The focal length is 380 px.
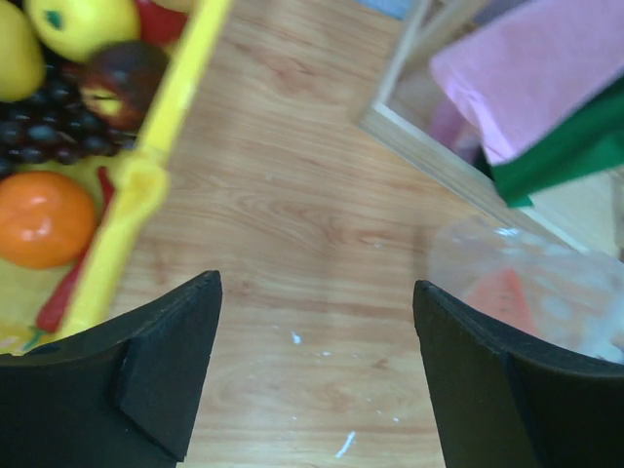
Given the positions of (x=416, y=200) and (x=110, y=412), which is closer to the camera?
(x=110, y=412)

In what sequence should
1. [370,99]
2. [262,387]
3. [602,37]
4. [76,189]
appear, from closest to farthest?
[602,37] < [76,189] < [262,387] < [370,99]

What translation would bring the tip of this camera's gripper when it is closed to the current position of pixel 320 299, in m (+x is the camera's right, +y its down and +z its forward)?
(0.003, 0.056, 0.308)

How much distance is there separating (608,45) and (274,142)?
0.330 metres

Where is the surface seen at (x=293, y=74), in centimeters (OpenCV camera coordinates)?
(-3.1, -21.2, 49.3)

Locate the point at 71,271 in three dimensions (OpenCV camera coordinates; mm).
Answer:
(-222, 31, 339)

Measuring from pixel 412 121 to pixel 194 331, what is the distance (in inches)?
19.77

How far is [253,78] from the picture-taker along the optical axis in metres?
0.471

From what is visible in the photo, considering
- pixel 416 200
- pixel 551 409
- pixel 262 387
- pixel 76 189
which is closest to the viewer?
pixel 551 409

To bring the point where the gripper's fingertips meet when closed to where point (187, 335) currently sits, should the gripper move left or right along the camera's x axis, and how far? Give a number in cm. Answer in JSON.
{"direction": "left", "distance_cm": 3.8}

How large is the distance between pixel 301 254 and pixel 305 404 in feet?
0.559

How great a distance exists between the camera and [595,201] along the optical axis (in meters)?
0.679

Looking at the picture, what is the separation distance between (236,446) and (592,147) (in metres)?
0.458

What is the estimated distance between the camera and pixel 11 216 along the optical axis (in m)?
0.302

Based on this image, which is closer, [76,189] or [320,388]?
[76,189]

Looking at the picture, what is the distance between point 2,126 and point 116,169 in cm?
9.5

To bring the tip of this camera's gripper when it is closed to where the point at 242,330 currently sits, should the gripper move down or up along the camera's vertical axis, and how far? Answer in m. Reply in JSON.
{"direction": "down", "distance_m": 0.083}

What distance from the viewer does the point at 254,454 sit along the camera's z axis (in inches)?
15.81

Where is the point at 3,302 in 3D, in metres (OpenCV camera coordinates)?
(-0.280, 0.058, 0.335)

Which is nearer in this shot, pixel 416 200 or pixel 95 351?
pixel 95 351

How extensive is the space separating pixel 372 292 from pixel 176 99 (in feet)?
1.159

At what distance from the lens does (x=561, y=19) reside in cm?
25.9

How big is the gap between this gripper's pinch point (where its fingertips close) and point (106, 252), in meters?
0.092

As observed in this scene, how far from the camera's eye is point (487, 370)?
84mm

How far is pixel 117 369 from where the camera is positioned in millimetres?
74

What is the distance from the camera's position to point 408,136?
19.29 inches

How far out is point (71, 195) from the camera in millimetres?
330
